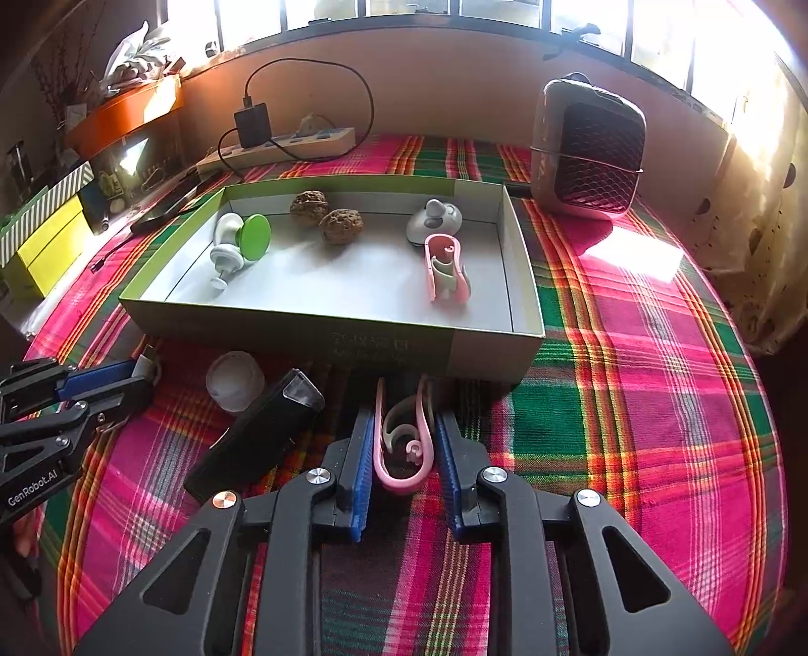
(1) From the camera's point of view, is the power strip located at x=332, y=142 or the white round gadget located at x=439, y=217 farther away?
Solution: The power strip.
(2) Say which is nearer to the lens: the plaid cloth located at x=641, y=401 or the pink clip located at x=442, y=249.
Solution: The plaid cloth.
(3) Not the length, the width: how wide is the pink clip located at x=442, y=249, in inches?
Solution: 0.8 inches.
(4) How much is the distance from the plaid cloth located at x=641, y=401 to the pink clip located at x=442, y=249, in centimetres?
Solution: 14.8 centimetres.
